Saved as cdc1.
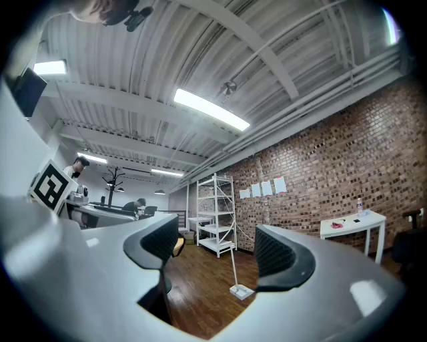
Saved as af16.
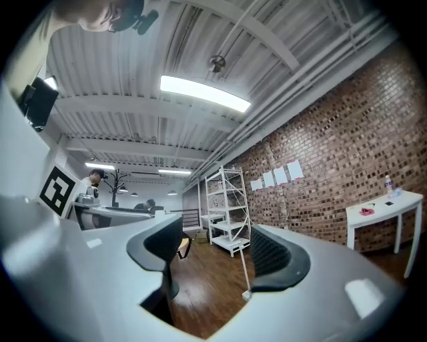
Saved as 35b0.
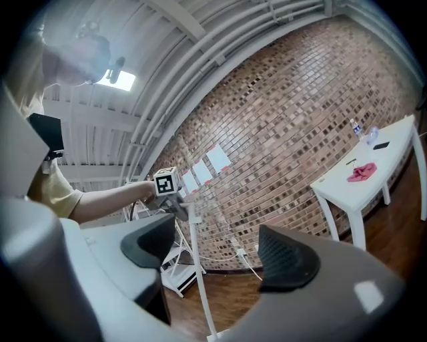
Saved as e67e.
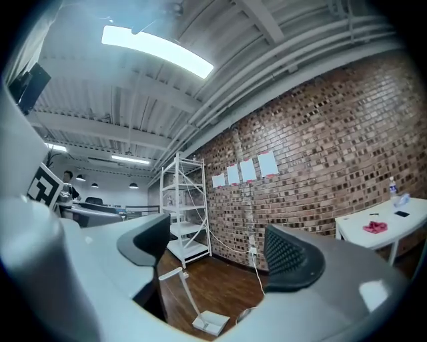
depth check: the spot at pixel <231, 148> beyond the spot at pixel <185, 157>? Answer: no
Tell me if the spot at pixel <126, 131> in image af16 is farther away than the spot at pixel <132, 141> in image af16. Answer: no
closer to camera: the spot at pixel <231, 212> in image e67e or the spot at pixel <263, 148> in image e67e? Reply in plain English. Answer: I'd say the spot at pixel <263, 148> in image e67e.
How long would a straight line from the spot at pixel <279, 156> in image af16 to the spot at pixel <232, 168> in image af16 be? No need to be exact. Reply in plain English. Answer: Best guess: 119cm.
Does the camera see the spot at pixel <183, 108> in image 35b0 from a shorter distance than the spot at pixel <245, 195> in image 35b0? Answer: no
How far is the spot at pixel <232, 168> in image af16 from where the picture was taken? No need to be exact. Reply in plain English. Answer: Around 261cm.
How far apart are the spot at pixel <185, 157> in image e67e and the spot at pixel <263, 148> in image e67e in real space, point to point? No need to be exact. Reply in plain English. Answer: Looks like 221cm.
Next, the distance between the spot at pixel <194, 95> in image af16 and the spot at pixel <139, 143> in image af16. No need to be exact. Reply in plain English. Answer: The distance is about 249cm.
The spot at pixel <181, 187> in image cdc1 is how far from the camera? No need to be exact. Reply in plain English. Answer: I'd estimate 554cm.
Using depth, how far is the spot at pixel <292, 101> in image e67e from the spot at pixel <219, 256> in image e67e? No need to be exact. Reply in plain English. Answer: I get 263cm.
